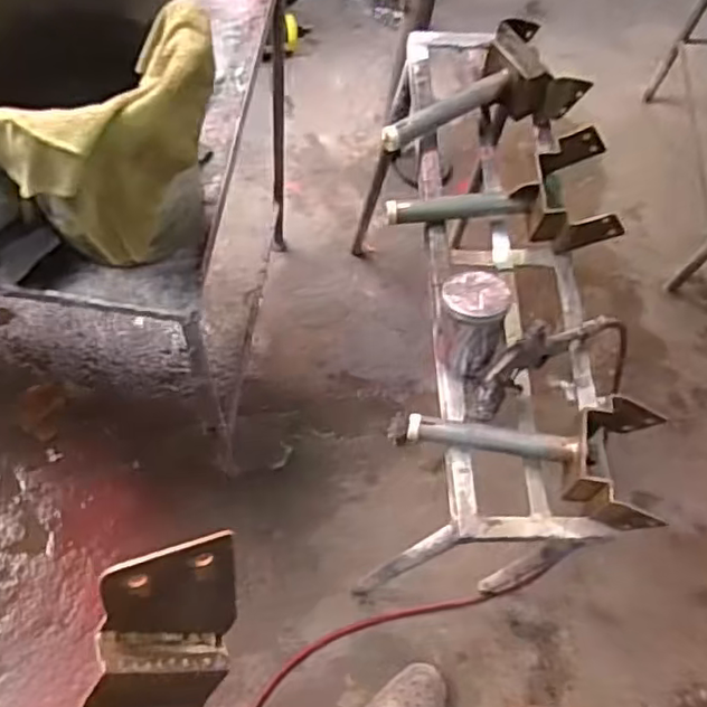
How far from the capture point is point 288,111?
186.7cm

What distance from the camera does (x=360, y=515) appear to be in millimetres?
1483

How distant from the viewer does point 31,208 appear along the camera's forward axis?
2.793 ft

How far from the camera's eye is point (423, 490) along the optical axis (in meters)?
1.586

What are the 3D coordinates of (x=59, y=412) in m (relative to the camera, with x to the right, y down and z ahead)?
(-0.633, 0.127, 1.441)

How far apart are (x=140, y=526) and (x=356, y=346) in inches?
24.62

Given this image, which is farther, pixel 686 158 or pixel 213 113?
pixel 686 158

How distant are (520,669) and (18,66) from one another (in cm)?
131.3

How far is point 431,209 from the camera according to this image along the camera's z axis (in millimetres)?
1023

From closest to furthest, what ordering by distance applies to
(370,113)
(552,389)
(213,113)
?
1. (213,113)
2. (552,389)
3. (370,113)

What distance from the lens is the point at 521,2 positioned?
2.205 meters

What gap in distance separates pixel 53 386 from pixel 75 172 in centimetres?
96.0

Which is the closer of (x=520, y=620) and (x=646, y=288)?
(x=520, y=620)

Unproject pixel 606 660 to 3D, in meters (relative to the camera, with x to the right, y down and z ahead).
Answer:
(0.505, 0.617, 1.373)

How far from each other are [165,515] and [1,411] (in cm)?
43.0

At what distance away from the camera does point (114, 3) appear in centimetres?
73.1

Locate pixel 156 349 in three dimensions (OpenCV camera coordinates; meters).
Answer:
(-0.453, -0.006, 1.570)

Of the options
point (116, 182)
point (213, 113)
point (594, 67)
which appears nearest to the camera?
point (116, 182)

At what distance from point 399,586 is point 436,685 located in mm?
202

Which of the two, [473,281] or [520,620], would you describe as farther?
[520,620]

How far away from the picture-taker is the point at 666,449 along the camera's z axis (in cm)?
156.3

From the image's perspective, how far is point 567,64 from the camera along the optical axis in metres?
2.263

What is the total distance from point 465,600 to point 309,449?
45.4cm
